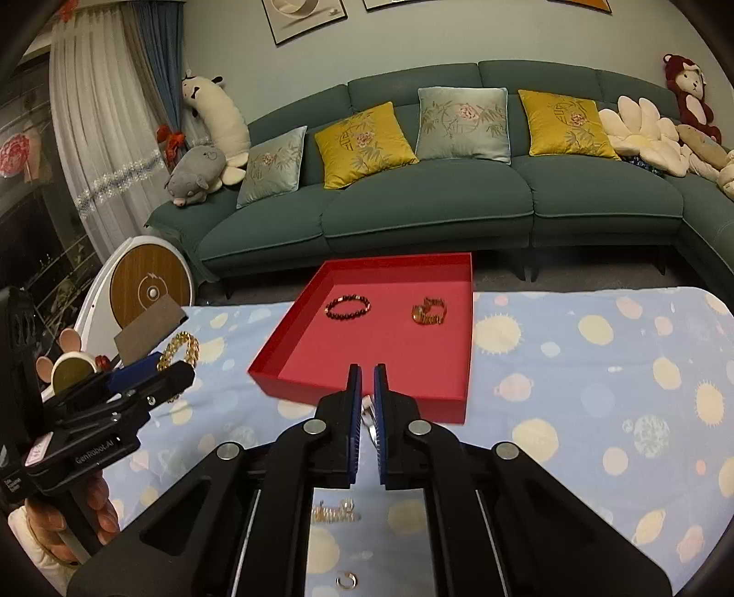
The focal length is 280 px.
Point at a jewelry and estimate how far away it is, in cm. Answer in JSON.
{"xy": [347, 297], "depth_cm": 44.9}
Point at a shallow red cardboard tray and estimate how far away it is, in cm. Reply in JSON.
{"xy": [302, 363], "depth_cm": 36.0}
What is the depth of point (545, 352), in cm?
27.0
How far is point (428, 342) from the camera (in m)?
0.338
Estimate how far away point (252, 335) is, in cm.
44.0
